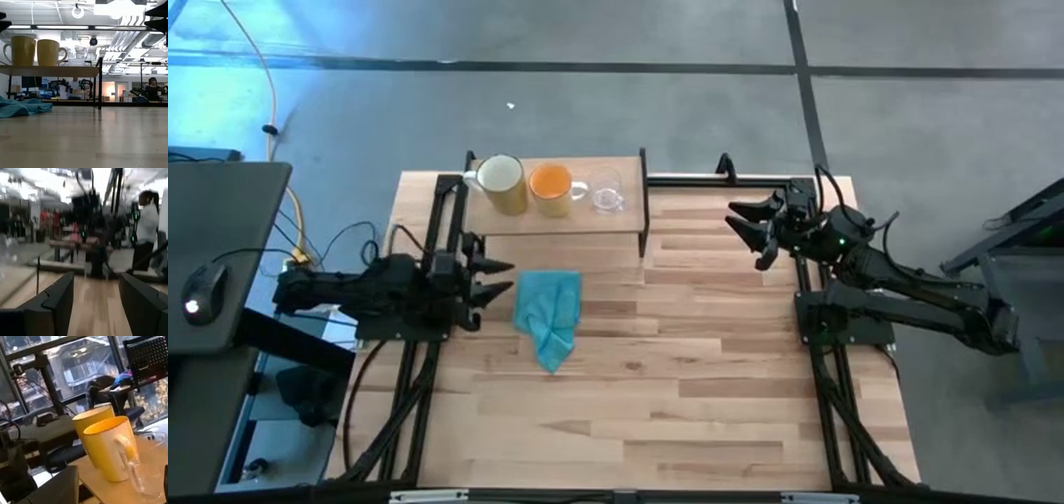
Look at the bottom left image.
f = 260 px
The 3D distance between the surface at (72,395) and the cream mug at (91,414) comes to 3411 mm.
Seen from the camera, of the cream mug at (91,414) and the surface at (132,498) the further one is the cream mug at (91,414).
The orange mug at (107,451) sits 435 mm from the camera.
The depth of the surface at (72,395) is 3927 mm.
Out of the surface at (118,453) and the surface at (143,348), the one further from the camera is the surface at (143,348).
